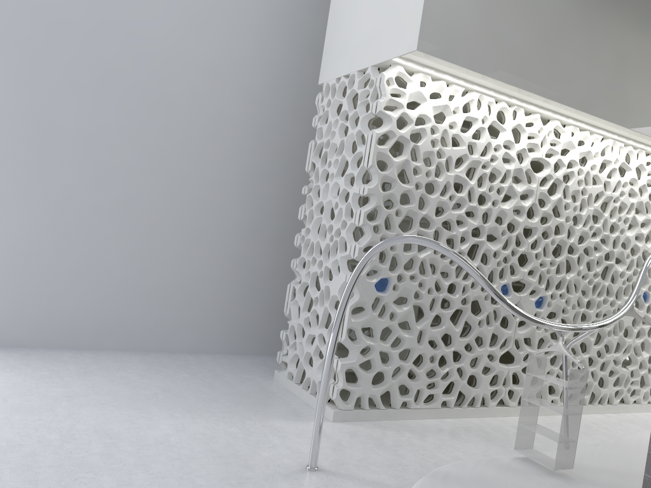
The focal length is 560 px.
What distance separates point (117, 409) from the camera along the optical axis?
4.34m

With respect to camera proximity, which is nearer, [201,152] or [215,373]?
[215,373]

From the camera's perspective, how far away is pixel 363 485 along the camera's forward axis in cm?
364

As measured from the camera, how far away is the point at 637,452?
15.6ft

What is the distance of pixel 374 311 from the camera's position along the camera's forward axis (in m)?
4.96

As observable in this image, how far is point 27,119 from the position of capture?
5516 millimetres

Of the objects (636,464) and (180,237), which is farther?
(180,237)

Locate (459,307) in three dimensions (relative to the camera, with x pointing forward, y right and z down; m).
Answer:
(5.38, 1.28, 0.60)

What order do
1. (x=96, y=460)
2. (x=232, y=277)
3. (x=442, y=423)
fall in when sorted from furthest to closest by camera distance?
(x=232, y=277)
(x=442, y=423)
(x=96, y=460)

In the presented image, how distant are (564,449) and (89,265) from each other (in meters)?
4.73

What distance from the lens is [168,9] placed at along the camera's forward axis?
607cm

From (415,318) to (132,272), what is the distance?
3061 mm

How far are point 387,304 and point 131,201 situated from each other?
2.99 metres

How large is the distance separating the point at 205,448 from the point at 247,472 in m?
0.43

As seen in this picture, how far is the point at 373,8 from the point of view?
5078 millimetres

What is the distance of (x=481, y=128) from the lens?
17.6 ft

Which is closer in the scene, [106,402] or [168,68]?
[106,402]

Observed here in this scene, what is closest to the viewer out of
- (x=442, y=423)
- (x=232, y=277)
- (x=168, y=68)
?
(x=442, y=423)

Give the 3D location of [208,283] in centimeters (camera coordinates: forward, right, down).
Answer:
(653, -135, 46)

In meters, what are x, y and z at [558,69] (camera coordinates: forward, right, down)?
(5.19, 2.14, -1.61)

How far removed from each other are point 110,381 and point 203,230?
2059mm

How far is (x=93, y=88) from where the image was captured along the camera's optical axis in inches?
227

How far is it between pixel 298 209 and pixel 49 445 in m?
4.10
